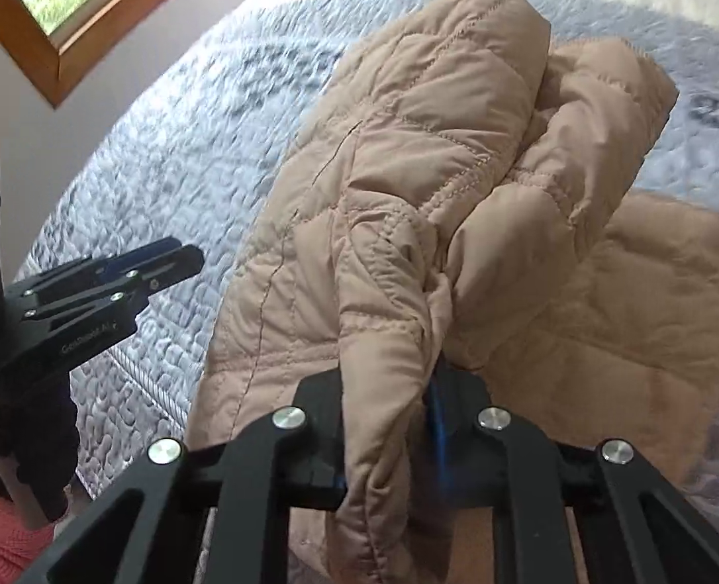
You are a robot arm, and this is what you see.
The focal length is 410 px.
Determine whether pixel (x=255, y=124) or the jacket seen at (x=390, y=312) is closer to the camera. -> The jacket seen at (x=390, y=312).
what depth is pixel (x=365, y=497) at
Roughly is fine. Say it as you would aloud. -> Three inches.
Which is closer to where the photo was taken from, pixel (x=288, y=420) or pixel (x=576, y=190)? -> Pixel (x=288, y=420).
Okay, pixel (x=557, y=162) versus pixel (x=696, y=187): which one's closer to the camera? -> Pixel (x=557, y=162).
